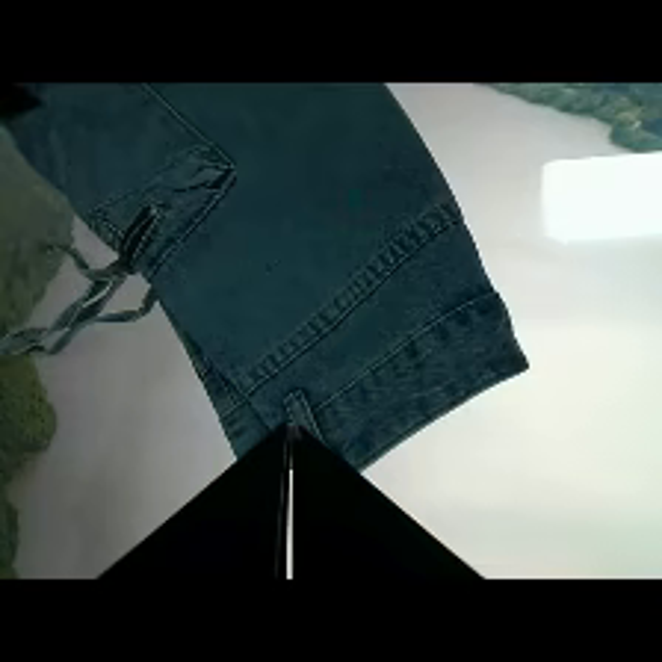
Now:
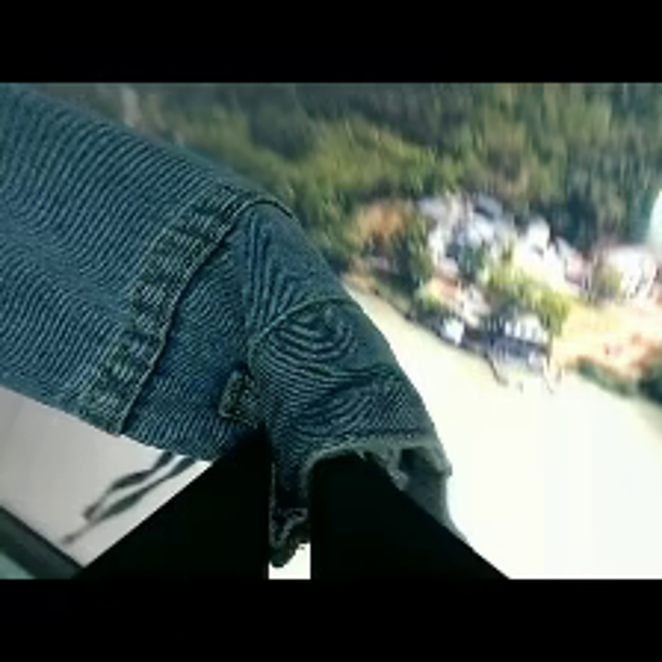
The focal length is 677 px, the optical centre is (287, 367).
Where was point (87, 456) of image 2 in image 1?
out of view
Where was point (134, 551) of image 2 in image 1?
on the gripper
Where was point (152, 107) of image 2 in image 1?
out of view
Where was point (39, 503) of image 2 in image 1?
out of view
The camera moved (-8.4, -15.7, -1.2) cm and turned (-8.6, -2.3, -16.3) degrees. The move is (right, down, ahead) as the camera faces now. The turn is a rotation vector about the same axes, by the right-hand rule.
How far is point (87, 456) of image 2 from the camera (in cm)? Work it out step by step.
Same point in image 1: out of view, so can't triangulate
Depth ≈ 62.2 cm
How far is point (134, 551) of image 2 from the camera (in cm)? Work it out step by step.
Same point in image 1: it moves with the camera, so can't triangulate
Depth ≈ 14.9 cm
